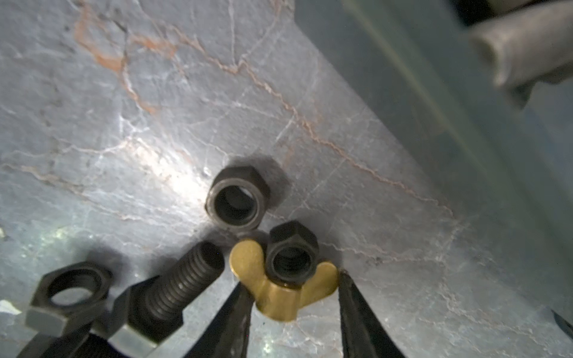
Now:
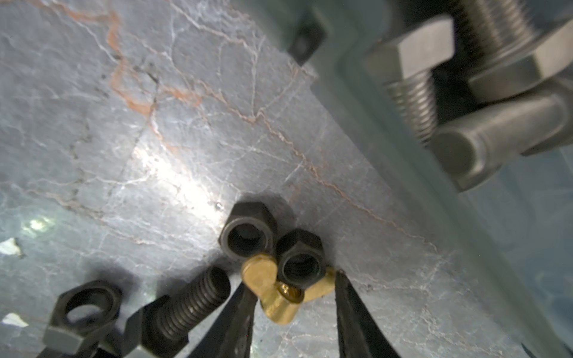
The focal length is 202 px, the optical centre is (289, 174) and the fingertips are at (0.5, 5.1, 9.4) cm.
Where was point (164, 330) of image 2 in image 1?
[153, 308]
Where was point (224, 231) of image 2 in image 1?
[210, 195]
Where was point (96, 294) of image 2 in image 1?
[84, 276]
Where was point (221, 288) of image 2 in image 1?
[212, 262]
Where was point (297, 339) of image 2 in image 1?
[302, 321]
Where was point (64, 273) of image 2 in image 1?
[51, 255]
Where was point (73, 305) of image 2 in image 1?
[58, 286]
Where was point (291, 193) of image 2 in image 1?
[283, 154]
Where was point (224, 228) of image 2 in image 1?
[210, 192]
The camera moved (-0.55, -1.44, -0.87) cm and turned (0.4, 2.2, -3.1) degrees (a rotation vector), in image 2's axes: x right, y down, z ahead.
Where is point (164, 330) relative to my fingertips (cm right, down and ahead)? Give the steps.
In image 1: (153, 308)
Lens distortion: small
Without the rotation = (153, 308) rotated by (-0.4, -2.2, 3.1) degrees = (133, 306)
Shift in x = 133 - 164 = -31 px
Pixels from centre = 133 - 289 = -156 px
Depth = (focal length * move right - pixels from centre * move ahead) / shift = (202 * (-0.55) - (-156) * (-0.87)) / (-31) = (-111.1 - 135.72) / (-31) = -246.82 / (-31) = 8.0 cm
Right of the camera ≈ -5.0 cm
Down from the camera ≈ 5.8 cm
Offset = (right, down, depth) - fingertips = (-5.0, 5.8, 8.0) - (0.5, 5.1, 9.4) = (-5.5, 0.7, -1.4) cm
Would closing now pinch that exact spot? no
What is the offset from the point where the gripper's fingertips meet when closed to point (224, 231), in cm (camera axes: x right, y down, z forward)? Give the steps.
In image 1: (210, 195)
Lens distortion: small
Without the rotation = (210, 195) rotated by (-0.4, -2.2, 3.1) degrees = (200, 192)
Shift in y = 192 - 231 = -39 px
Pixels from centre = 192 - 174 = 18 px
Depth = (focal length * move down - pixels from centre * move ahead) / shift = (202 * (-1.44) - 18 * (-0.87)) / (-39) = (-290.88 - (-15.66)) / (-39) = -275.22 / (-39) = 7.1 cm
Right of the camera = (x - centre x) * depth / focal length = (224 - 289) * 7.1 / 202 = -2.3 cm
Down from the camera = (y - centre y) * depth / focal length = (231 - 174) * 7.1 / 202 = 2.0 cm
Offset = (right, down, depth) - fingertips = (-2.3, 2.0, 7.1) - (0.5, 5.1, 9.4) = (-2.8, -3.1, -2.3) cm
Would closing now pinch that exact spot? no
